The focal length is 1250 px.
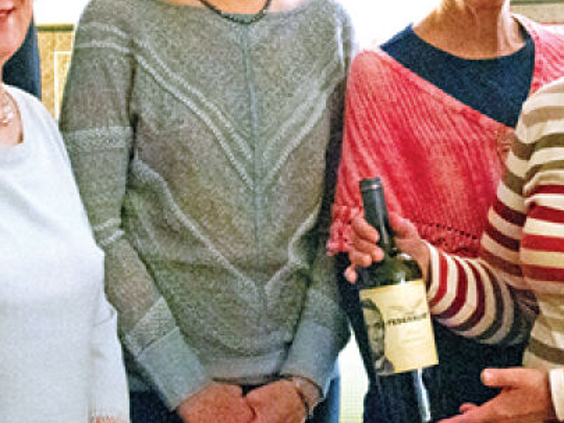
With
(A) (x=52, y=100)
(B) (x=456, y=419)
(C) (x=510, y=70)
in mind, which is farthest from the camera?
(A) (x=52, y=100)

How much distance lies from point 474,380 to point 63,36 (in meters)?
3.02

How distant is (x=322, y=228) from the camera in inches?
69.9

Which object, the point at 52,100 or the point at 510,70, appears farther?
the point at 52,100

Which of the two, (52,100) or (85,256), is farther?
(52,100)

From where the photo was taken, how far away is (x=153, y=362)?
1.71m

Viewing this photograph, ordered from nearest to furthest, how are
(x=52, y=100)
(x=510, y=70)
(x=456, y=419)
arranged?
(x=456, y=419), (x=510, y=70), (x=52, y=100)

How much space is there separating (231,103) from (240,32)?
0.10 m

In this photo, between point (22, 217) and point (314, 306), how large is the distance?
1.41 ft

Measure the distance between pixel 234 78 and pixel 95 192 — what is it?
24cm

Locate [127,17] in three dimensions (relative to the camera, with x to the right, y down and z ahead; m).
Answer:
(-0.20, -0.26, 1.73)

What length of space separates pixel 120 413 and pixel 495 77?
2.17 feet

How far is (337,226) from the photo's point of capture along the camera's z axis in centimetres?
167

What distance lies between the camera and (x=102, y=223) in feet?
5.61

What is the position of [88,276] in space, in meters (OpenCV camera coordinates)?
(-0.23, 0.08, 1.57)

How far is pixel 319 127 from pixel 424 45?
0.19 m

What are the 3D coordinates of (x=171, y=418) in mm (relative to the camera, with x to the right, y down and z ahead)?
(-144, 278, 1754)

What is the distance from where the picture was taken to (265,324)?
1743 mm

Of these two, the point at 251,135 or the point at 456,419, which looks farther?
the point at 251,135

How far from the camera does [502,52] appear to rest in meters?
1.73

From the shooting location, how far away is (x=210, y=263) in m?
1.73

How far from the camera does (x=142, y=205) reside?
174cm

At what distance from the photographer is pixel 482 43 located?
5.68 feet
